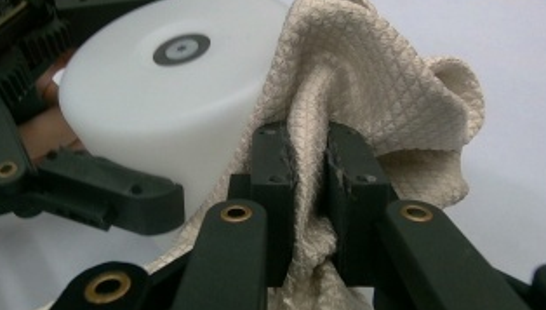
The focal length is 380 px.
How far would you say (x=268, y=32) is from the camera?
0.108 m

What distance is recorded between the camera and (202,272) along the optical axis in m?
0.057

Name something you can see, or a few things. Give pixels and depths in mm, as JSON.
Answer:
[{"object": "cup", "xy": [192, 47], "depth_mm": 114}, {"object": "cloth", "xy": [374, 82], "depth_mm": 95}]

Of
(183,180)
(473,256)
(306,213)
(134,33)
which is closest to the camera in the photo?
(473,256)

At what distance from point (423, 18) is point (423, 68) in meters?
0.280

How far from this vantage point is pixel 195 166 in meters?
0.102

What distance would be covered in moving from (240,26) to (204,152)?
0.042 metres

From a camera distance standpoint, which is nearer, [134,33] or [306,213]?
[306,213]

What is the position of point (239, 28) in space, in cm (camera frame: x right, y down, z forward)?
(-1.0, -3.9, 11.4)

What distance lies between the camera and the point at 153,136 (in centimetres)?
11.0

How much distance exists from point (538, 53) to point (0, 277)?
1.262ft

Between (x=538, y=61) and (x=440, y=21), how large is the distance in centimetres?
8.6

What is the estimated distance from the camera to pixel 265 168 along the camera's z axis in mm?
81

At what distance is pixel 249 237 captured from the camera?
0.213ft

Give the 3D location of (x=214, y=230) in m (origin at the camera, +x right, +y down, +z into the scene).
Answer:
(-0.010, 0.013, 0.067)

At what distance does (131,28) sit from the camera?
141mm

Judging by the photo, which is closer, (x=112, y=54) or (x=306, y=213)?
(x=306, y=213)

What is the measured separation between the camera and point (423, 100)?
0.093m
